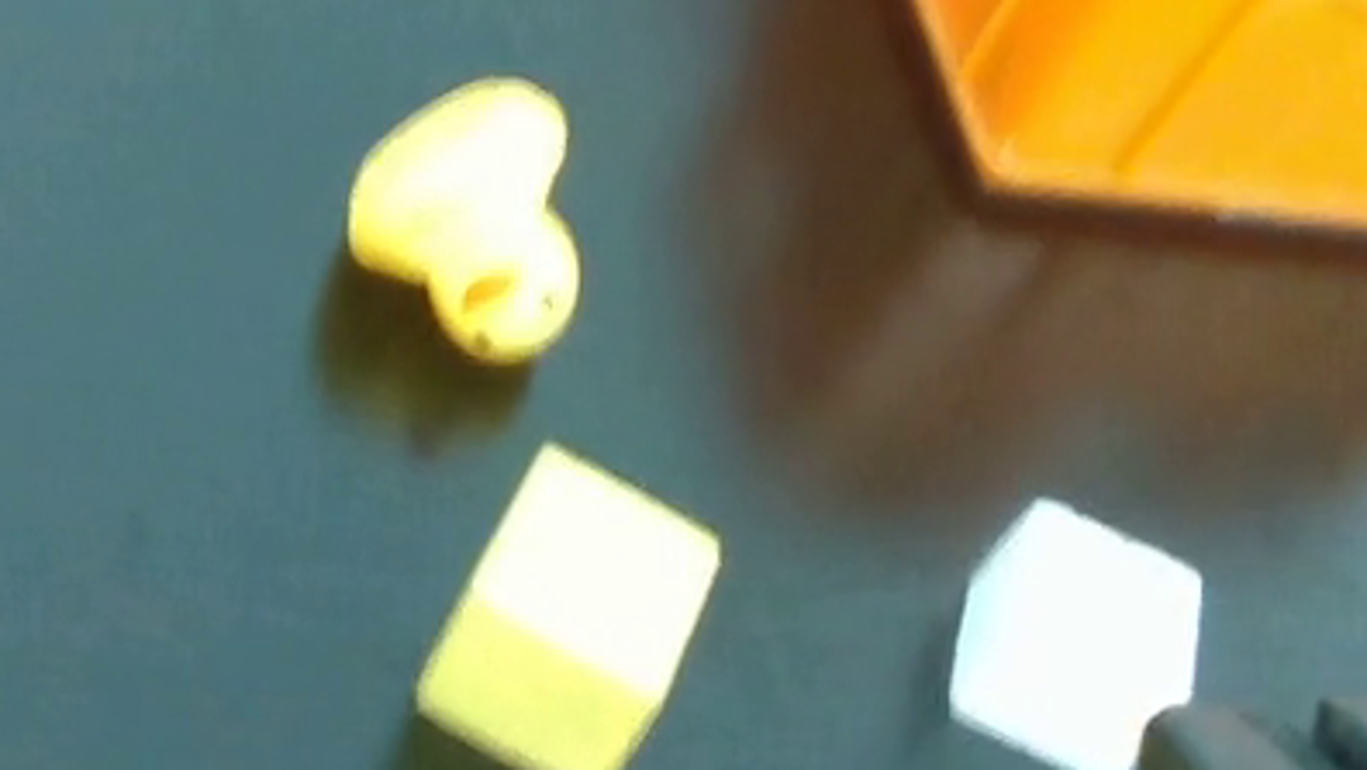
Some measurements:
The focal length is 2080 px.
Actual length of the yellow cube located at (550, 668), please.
That's around 0.053 meters.
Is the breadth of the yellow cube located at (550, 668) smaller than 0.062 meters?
Yep
